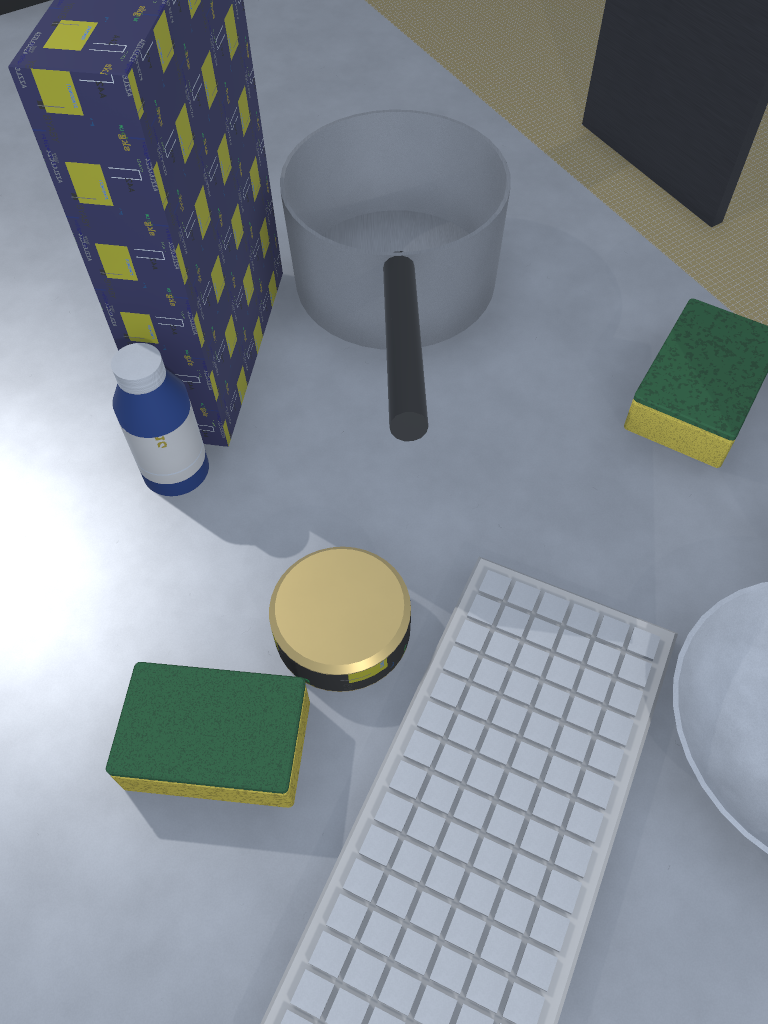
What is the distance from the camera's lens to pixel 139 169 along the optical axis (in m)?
0.433

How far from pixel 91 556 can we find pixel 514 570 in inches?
10.98

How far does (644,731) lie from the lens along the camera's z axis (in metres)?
0.492

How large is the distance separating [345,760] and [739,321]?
1.379ft

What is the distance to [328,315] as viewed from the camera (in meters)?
0.666

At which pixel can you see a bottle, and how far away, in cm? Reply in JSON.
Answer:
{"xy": [158, 421], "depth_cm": 53.6}

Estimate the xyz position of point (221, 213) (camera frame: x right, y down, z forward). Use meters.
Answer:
(-0.102, -0.188, 0.544)

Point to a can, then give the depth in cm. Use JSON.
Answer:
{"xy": [341, 618], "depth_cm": 51.0}

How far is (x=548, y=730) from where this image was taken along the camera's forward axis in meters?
0.490

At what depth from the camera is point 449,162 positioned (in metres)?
0.704

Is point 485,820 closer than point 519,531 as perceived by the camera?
Yes

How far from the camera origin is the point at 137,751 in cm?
46.8

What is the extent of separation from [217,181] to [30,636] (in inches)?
12.04

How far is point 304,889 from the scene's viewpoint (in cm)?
46.2

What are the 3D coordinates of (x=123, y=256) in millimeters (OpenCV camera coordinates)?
(-146, -143, 484)

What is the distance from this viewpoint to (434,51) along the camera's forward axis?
7.067 ft

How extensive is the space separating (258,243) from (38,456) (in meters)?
0.222

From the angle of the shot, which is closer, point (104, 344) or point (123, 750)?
point (123, 750)
